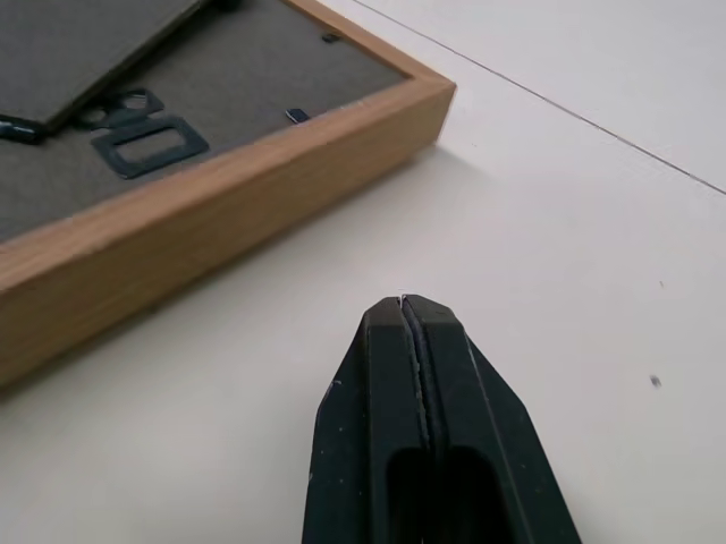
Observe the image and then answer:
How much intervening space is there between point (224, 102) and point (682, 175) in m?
0.173

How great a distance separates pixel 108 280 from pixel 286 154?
5.0 centimetres

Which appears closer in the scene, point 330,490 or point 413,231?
point 330,490

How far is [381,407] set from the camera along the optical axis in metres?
0.061

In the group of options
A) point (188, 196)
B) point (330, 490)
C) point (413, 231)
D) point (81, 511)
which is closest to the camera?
point (330, 490)

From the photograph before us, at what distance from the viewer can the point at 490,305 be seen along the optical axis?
0.121 m

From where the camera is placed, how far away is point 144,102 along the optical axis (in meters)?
0.121

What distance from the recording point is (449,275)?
0.413ft

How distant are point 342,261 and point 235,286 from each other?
3.0cm

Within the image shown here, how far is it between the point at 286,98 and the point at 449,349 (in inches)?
3.71

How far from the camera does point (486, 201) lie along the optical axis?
0.146 metres

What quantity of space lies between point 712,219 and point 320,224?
0.466 ft

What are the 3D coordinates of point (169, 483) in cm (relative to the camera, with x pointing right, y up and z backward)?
(-3.5, -4.0, -8.2)

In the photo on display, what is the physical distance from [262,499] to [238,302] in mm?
46

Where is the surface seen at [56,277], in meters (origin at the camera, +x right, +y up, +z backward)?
(-0.056, -0.001, -0.083)

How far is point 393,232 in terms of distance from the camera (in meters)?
0.134

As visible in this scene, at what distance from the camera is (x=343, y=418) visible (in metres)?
0.064

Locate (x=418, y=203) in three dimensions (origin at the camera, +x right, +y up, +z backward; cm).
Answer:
(1.9, 2.2, -14.3)

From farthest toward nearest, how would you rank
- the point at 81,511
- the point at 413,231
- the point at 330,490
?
the point at 413,231, the point at 81,511, the point at 330,490

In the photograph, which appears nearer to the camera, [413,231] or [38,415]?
[38,415]

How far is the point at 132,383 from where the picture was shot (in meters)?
0.094

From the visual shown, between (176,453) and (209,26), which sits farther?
(209,26)

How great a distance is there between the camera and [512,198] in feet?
0.488
